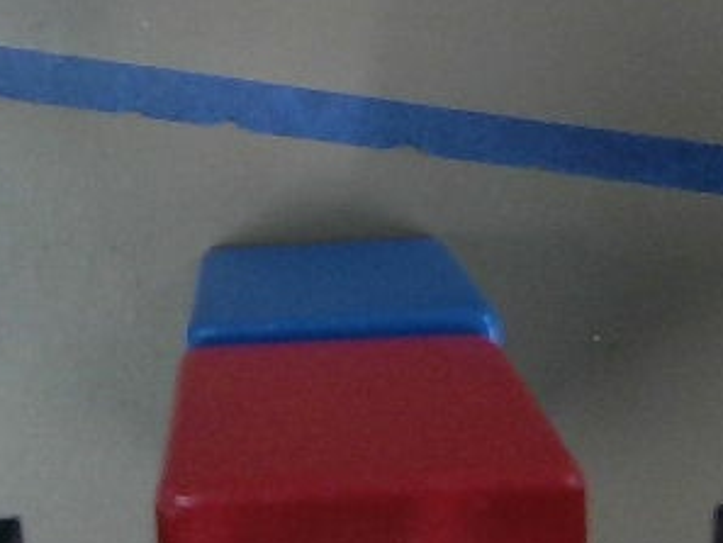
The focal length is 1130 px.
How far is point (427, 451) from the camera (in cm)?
13.8
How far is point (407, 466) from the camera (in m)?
0.134
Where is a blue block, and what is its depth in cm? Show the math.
Location: (378, 288)
Endpoints: (197, 295), (477, 290)
Apparent span = √((477 − 197)² + (295 − 290)²) = 280 px
Actual span ≈ 4.7 cm
Distance from the camera = focal length × actual span / apparent span = 1130 × 4.7 / 280 = 19.0 cm
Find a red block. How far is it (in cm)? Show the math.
Location: (373, 500)
Endpoints: (159, 524), (583, 524)
Apparent span = 583 − 159 = 424 px
Actual span ≈ 4.8 cm
Distance from the camera = focal length × actual span / apparent span = 1130 × 4.8 / 424 = 12.8 cm
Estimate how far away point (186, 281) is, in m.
0.224
